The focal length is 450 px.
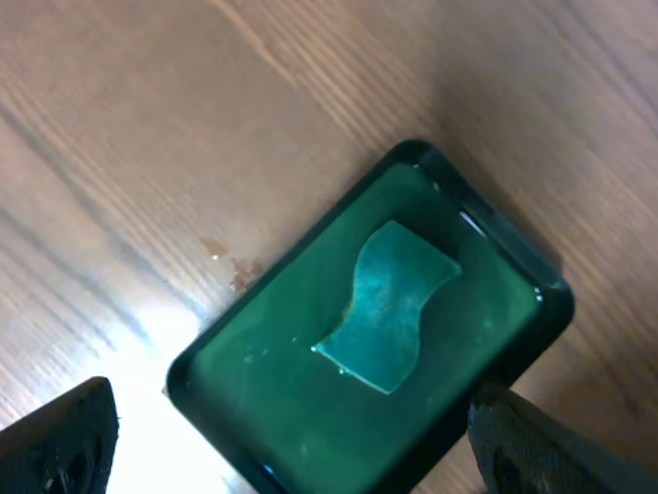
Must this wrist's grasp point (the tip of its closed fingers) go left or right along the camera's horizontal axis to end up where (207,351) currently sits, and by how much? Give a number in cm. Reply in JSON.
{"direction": "left", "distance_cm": 8.8}

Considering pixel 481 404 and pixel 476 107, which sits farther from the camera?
pixel 476 107

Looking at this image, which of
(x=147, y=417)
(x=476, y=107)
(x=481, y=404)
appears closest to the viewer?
(x=481, y=404)

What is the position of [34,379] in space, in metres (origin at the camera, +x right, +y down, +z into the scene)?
(-0.234, 0.105, 0.334)

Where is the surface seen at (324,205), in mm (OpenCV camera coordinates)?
(-5, -35, 369)

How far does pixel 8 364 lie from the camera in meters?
0.33

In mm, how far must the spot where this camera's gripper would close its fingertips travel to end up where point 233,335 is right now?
267

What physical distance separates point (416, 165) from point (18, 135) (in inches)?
12.88

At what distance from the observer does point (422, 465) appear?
33.7 cm

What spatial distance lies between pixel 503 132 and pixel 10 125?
41.3cm

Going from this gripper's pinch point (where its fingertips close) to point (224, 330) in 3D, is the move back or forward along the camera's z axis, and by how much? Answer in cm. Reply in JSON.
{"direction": "forward", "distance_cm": 25.4}

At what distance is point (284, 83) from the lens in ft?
1.22

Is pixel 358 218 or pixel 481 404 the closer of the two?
pixel 481 404

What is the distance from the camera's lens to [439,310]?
0.37m

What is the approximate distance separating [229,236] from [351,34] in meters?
0.20

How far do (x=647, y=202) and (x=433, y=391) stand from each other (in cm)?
24.7

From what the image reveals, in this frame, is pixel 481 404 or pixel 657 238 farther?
pixel 657 238

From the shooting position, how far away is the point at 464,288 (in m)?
0.37

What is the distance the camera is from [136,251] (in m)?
0.35

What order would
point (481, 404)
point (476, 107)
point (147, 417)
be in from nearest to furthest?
point (481, 404), point (147, 417), point (476, 107)

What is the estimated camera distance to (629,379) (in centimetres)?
38.9

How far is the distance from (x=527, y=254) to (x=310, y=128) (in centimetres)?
20.1

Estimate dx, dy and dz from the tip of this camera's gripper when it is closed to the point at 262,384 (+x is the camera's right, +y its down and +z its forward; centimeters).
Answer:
(-4.5, 7.6, 25.6)

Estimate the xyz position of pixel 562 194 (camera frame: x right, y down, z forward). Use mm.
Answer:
(198, -45, 393)

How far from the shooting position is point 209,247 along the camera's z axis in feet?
1.17

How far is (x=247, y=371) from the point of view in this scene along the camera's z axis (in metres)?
0.35

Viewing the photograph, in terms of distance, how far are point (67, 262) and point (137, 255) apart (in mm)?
56
